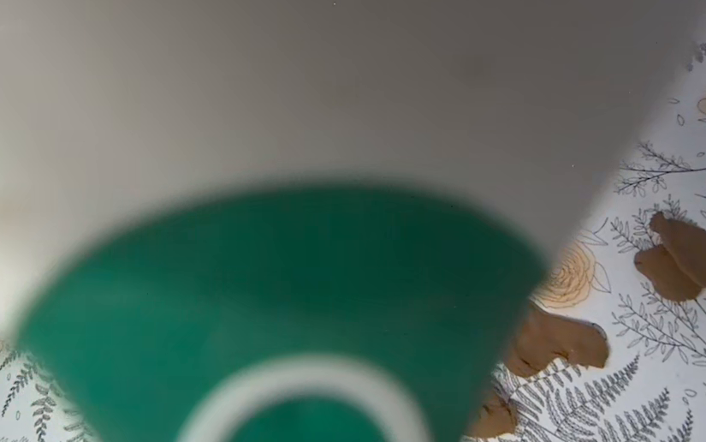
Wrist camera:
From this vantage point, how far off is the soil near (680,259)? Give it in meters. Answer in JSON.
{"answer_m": 0.322}
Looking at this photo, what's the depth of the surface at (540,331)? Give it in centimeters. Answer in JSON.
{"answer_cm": 32.8}
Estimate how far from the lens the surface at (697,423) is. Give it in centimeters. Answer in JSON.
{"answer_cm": 30.3}
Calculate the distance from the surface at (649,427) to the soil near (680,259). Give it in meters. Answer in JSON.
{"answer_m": 0.082}
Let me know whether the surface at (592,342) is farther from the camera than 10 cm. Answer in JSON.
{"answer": true}
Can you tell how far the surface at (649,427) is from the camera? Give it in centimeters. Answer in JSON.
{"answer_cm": 30.7}
